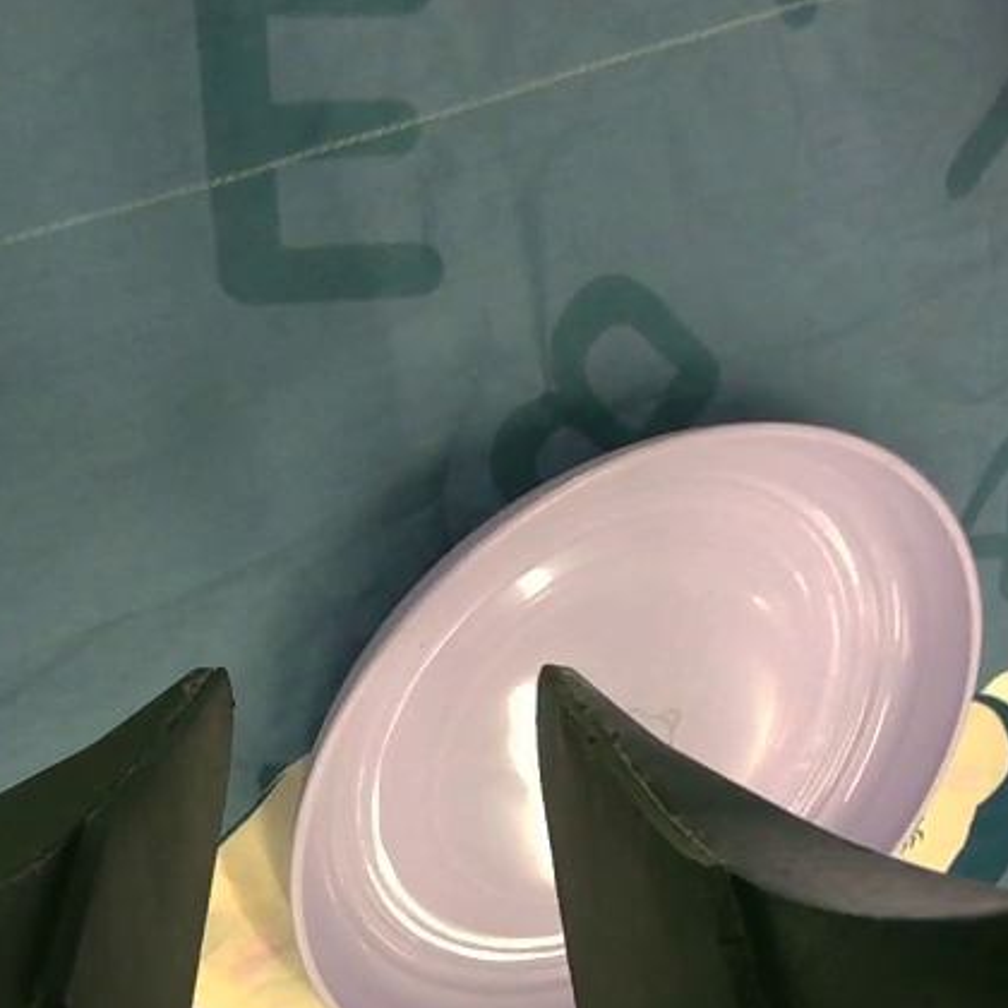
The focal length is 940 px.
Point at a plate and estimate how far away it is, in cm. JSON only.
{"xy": [675, 714], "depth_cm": 25.8}
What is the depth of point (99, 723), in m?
0.20
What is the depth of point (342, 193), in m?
0.17
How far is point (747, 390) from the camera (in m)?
0.22
